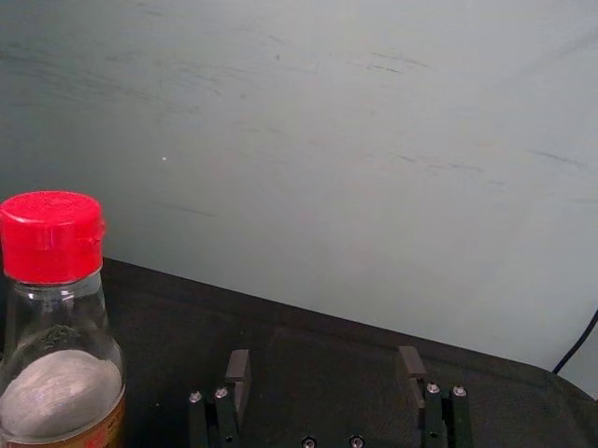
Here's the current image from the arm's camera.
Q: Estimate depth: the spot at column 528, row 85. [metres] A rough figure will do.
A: ~0.55 m
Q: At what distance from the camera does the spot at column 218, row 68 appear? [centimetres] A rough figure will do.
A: ~60 cm
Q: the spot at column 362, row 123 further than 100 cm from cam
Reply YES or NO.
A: NO
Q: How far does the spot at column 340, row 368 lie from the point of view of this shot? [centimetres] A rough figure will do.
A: ~32 cm
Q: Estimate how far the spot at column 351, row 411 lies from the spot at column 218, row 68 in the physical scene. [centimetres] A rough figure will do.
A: ~54 cm
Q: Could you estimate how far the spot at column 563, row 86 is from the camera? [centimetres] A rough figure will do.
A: ~54 cm
